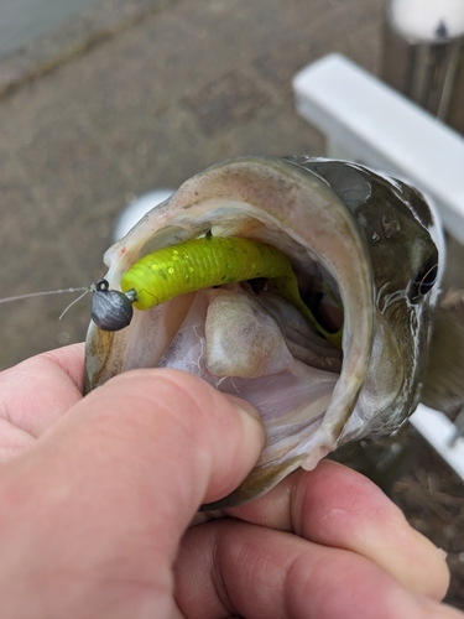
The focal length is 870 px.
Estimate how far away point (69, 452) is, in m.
0.168
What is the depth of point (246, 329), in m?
0.221
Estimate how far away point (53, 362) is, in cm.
27.0
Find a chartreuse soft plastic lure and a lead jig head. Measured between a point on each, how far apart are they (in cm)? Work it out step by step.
Chartreuse soft plastic lure: at (214, 272), depth ≈ 20.8 cm
Lead jig head: at (111, 306), depth ≈ 19.2 cm
Offset across the image ≈ 2.4 cm
Depth offset = 20.8 - 19.2 = 1.6 cm
Straight-line distance = sqrt(offset across the image^2 + depth offset^2) = sqrt(2.4^2 + 1.6^2) = 2.9 cm
